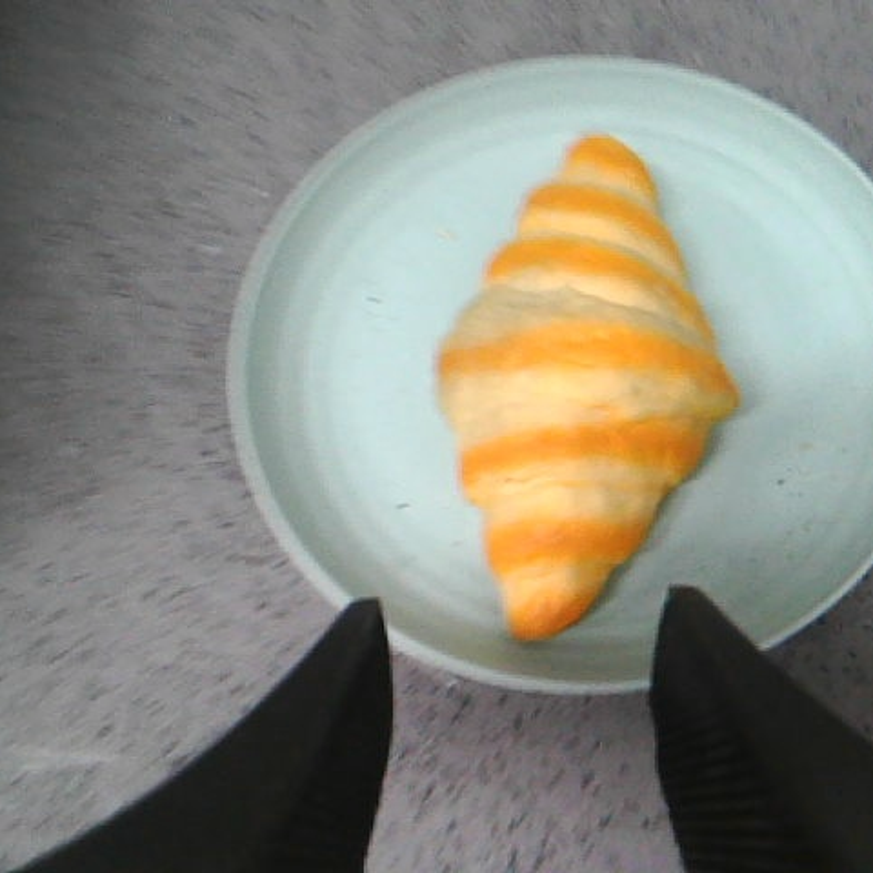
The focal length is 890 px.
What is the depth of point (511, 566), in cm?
23.1
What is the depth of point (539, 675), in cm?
22.1
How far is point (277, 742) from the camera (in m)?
0.080
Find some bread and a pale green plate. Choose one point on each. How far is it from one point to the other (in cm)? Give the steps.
Bread: pixel (584, 382), depth ≈ 22.7 cm
Pale green plate: pixel (810, 282), depth ≈ 28.5 cm
Difference in the image plane ≈ 8.3 cm
Depth difference = 28.5 - 22.7 = 5.8 cm
Total distance = √(difference in the image plane² + depth difference²) = √(8.3² + 5.8²) = 10.1 cm
